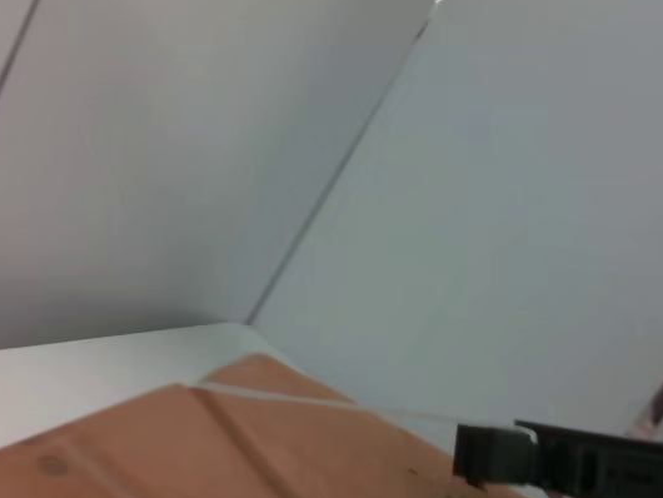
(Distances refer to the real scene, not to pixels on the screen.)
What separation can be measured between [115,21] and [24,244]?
19.9 cm

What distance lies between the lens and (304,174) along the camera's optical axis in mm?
782

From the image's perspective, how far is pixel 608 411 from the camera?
0.71 metres

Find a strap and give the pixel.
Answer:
(247, 392)

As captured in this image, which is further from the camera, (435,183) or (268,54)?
(435,183)

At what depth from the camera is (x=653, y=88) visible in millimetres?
679

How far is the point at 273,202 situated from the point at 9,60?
305 mm

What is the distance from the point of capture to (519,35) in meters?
0.72

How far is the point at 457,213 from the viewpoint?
75.6cm

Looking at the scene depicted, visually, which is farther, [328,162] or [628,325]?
[328,162]

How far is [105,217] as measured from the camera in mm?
665

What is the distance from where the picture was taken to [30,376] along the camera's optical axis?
0.58 metres

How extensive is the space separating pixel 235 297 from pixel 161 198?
0.579 feet

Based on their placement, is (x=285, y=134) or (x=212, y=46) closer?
(x=212, y=46)

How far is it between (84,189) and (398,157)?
0.31m

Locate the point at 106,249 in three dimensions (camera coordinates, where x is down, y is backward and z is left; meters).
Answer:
(0.001, -0.684, 0.203)

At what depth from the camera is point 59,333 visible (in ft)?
2.31

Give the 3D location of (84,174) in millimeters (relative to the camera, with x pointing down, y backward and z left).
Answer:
(-62, -627, 204)
